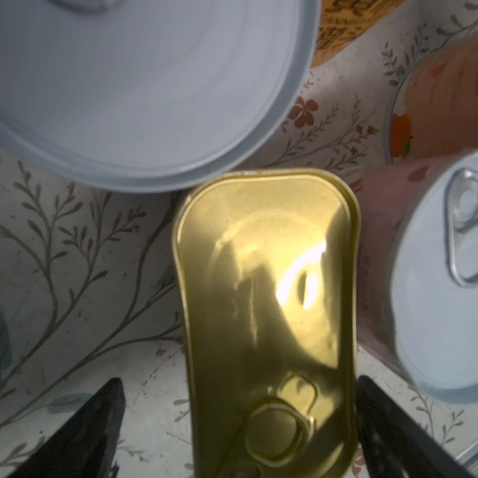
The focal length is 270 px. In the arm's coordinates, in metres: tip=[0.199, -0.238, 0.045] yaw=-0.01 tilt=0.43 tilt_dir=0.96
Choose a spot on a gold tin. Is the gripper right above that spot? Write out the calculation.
Gold tin: at (267, 228)
Spot straight below the gripper: (234, 394)
Gap right in the picture ~ 0.005 m
Gap up in the picture ~ 0.056 m
Picture right, in the arm's axes = (cos(yaw), sin(yaw)) = (cos(-0.01), sin(-0.01)) = (1.000, -0.010)
Picture up, in the arm's axes = (-sin(yaw), cos(yaw)) = (0.010, 1.000)
Move = gap right * picture right + gap up * picture up = 0.005 * (1.000, -0.010) + 0.056 * (0.010, 1.000) = (0.006, 0.056) m
Goal = tip + move = (0.199, -0.238) + (0.006, 0.056) = (0.205, -0.182) m
Distance to move = sqrt(0.006**2 + 0.056**2) = 0.056 m
Lined up (within 0.02 m)? 0.056 >= 0.02, so no
